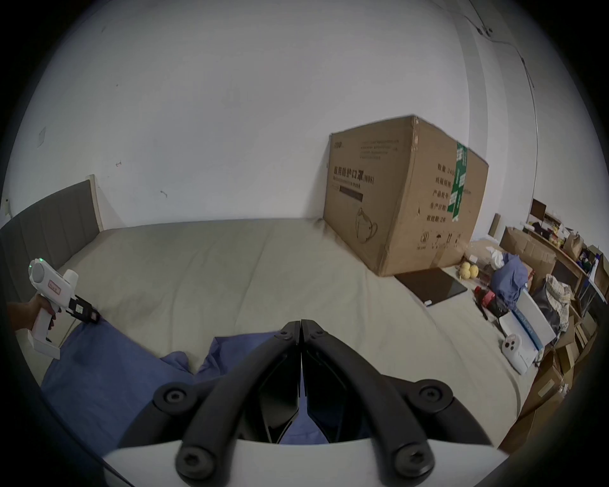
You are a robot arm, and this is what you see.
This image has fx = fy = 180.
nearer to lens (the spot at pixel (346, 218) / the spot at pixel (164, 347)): the spot at pixel (164, 347)
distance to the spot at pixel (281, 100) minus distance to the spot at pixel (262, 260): 16 cm
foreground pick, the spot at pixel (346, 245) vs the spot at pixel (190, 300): the spot at pixel (190, 300)
